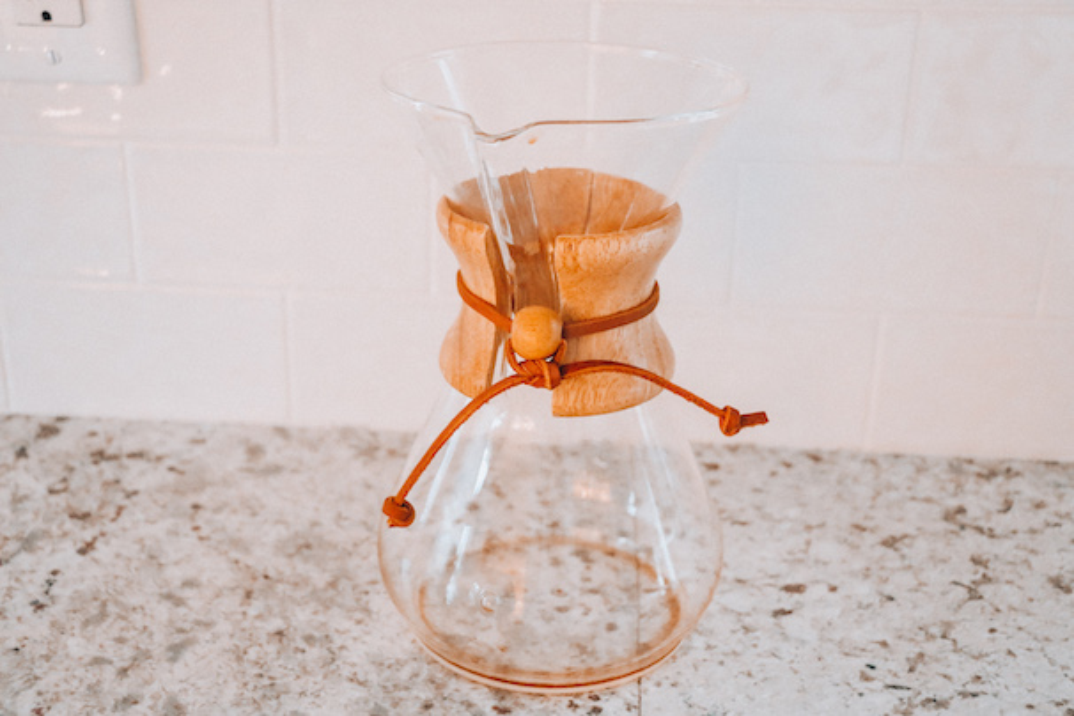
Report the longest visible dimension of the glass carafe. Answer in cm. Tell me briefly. Approximately 22.2 cm.
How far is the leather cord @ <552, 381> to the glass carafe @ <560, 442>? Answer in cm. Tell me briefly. Approximately 4.9 cm.
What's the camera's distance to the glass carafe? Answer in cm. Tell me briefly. The glass carafe sits about 55.4 cm away.
